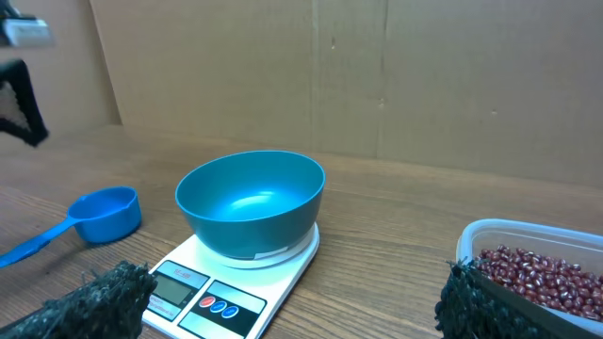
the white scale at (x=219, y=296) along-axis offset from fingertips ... 6 inches
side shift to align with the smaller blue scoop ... left: 10 inches
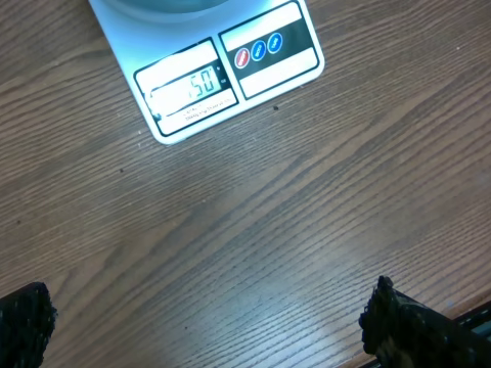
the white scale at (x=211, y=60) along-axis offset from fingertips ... 8 inches
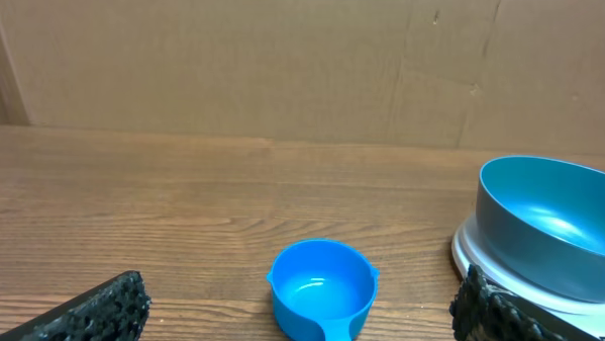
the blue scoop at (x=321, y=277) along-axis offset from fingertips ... 7 inches
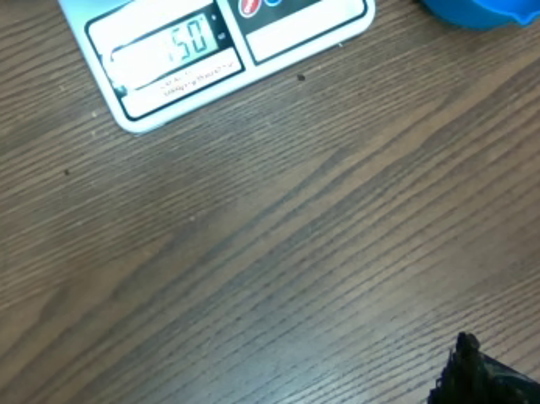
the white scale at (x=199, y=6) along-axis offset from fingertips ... 8 inches
